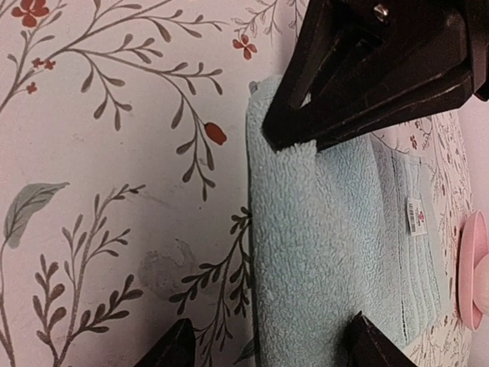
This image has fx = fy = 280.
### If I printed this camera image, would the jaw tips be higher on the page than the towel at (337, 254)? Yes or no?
No.

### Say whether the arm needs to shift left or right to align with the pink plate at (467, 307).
right

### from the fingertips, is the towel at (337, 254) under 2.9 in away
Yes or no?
Yes.

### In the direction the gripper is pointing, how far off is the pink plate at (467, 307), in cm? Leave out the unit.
13.6

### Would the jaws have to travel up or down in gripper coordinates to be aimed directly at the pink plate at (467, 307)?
down

